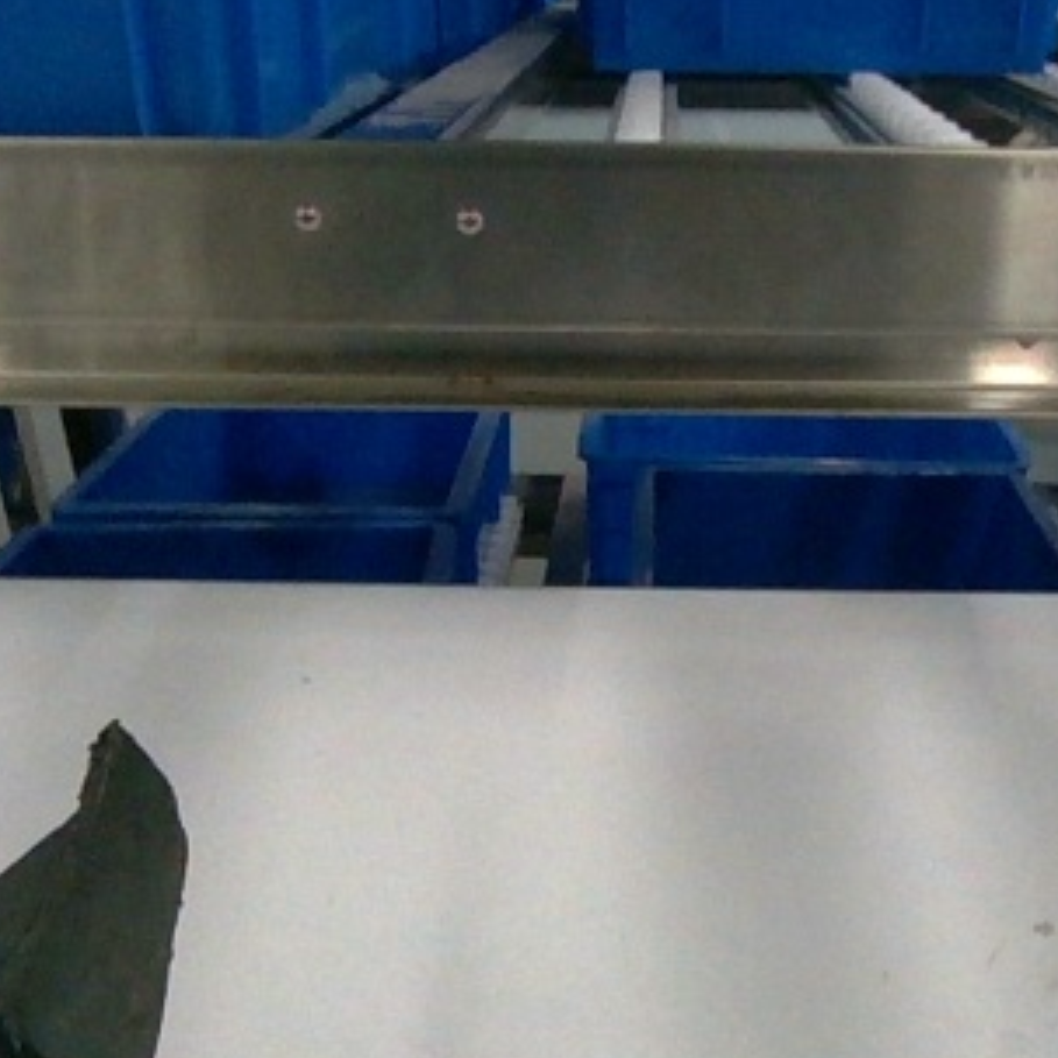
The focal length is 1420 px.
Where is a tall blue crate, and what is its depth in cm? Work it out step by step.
Location: (703, 501)
Endpoints: (588, 502), (1042, 502)
Size in pixels = 1042 − 588 = 454 px
Real size ≈ 40.2 cm
Depth = focal length × real size / size in pixels = 1420 × 40.2 / 454 = 125.7 cm
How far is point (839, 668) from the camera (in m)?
0.54
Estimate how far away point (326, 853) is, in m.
0.46
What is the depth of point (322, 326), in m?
0.52
